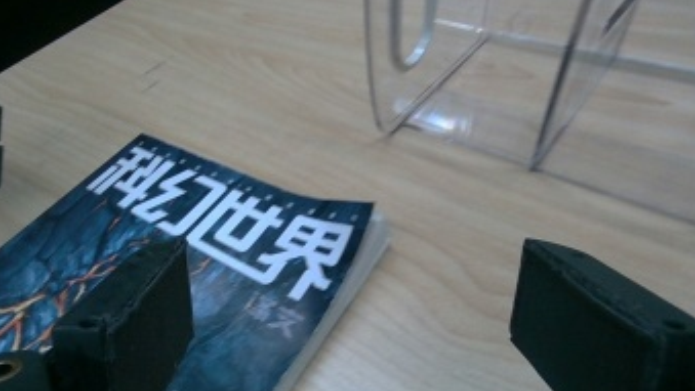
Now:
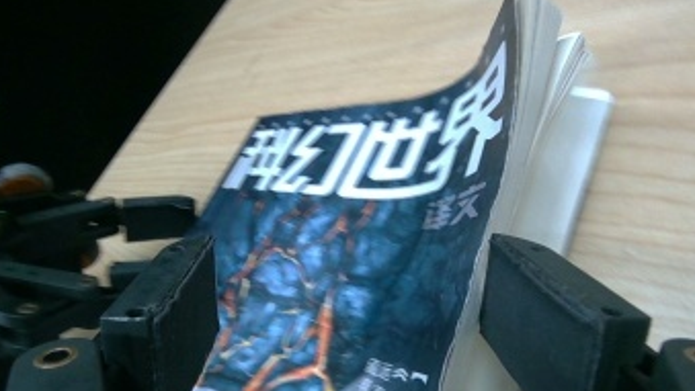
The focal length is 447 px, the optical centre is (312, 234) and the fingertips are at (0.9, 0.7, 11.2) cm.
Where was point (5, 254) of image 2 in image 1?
out of view
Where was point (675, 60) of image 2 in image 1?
[425, 239]
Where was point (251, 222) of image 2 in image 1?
[104, 233]
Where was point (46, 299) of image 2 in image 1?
out of view
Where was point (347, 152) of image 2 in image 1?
[205, 206]
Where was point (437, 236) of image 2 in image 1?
[254, 325]
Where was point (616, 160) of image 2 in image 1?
[369, 293]
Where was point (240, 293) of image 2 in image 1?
[74, 297]
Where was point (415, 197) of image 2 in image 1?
[243, 275]
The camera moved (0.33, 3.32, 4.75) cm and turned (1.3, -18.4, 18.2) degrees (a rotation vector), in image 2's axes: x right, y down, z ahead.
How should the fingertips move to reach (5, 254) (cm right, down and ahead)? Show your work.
In image 1: out of view, so can't triangulate
Depth ≈ 19.5 cm
Right of the camera ≈ -13.6 cm
Down from the camera ≈ 0.9 cm
From the fingertips = (right, down, depth) - fingertips = (-13.6, 0.9, 19.5) - (0.9, 0.7, 11.2) = (-14.5, 0.2, 8.3) cm
If I closed now, would that point be between the fingertips? no
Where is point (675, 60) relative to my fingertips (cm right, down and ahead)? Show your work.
In image 1: (425, 239)
Lens distortion: small
Corrected for the turn = (425, 239) rotated by (-1.3, 18.4, -18.2) degrees = (592, 185)
Shift in y = 185 - 60 = 125 px
Pixels from centre = 185 - 234 = -49 px
Depth = (focal length × move down - pixels from centre × move ahead) / shift = (447 × 3.32 - (-49) × 4.75) / 125 = (1484.04 - (-232.75)) / 125 = 1716.79 / 125 = 13.7 cm
Right of the camera = (x - centre x) × depth / focal length = (675 - 312) × 13.7 / 447 = 11.1 cm
Down from the camera = (y - centre y) × depth / focal length = (60 - 234) × 13.7 / 447 = -5.3 cm
From the fingertips = (right, down, depth) - fingertips = (11.1, -5.3, 13.7) - (0.9, 0.7, 11.2) = (10.2, -6.0, 2.5) cm
If I closed now, would that point be between the fingertips? no
